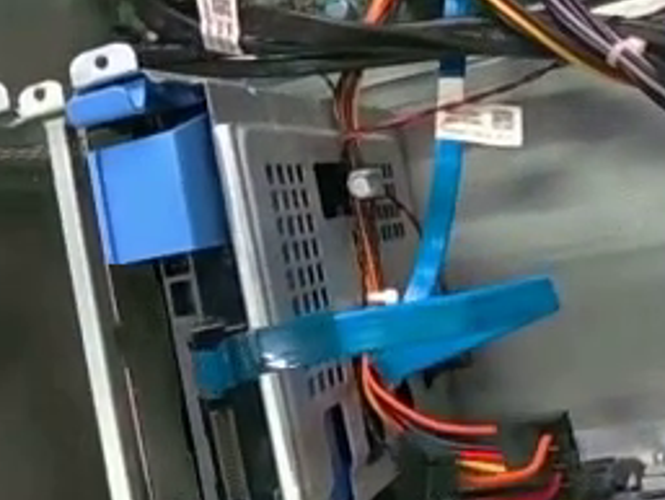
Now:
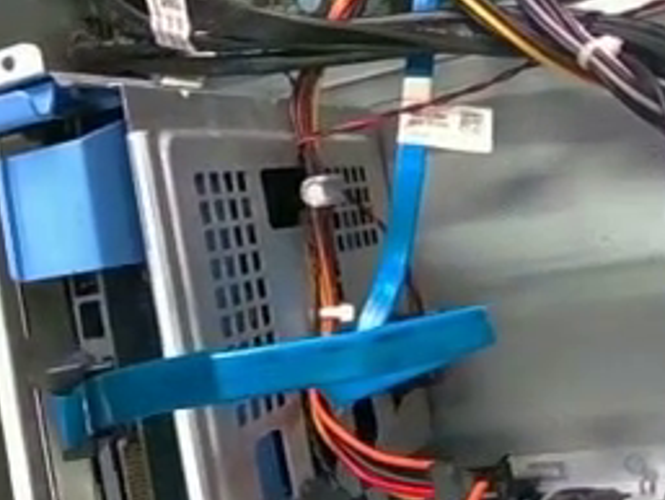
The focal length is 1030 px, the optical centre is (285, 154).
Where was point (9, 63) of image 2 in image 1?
[101, 61]
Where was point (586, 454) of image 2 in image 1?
[601, 430]
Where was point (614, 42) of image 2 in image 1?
[639, 43]
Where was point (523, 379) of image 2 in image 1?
[540, 362]
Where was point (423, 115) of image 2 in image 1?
[457, 113]
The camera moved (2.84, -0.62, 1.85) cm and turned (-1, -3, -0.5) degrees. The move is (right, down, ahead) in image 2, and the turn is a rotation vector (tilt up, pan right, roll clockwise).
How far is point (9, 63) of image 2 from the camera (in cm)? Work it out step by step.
In image 1: (101, 61)
Lens distortion: small
Corrected for the turn = (101, 61) rotated by (1, 3, 0.5) degrees = (157, 42)
Shift in x = 157 − 9 = 148 px
Pixels from centre = 157 − 285 = -128 px
Depth = (focal length × move right − pixels from centre × move ahead) ÷ shift = (1030 × 2.84 − (-128) × 1.85) ÷ 148 = (2925.2 − (-236.8)) ÷ 148 = 3162 ÷ 148 = 21.4 cm
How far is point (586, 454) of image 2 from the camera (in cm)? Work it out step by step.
In image 1: (601, 430)
Lens distortion: small
Corrected for the turn = (601, 430) rotated by (1, 3, 0.5) degrees = (657, 419)
Shift in x = 657 − 586 = 71 px
Pixels from centre = 657 − 285 = 372 px
Depth = (focal length × move right − pixels from centre × move ahead) ÷ shift = (1030 × 2.84 − 372 × 1.85) ÷ 71 = (2925.2 − 688.2) ÷ 71 = 2237 ÷ 71 = 31.5 cm
